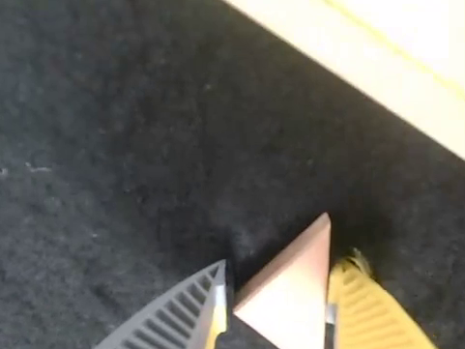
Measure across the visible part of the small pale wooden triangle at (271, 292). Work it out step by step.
Actual span ≈ 2.3 cm
Opposite edges: (240, 291), (326, 296)
Apparent span = √((326 − 240)² + (296 − 291)²) = 86 px
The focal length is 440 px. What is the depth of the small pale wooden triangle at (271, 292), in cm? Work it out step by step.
Depth = focal length × actual span / apparent span = 440 × 2.3 / 86 = 11.8 cm
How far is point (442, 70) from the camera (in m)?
0.093
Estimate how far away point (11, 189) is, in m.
0.107
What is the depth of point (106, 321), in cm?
12.4
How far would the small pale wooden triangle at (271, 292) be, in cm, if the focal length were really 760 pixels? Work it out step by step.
Depth = focal length × actual span / apparent span = 760 × 2.3 / 86 = 20.3 cm
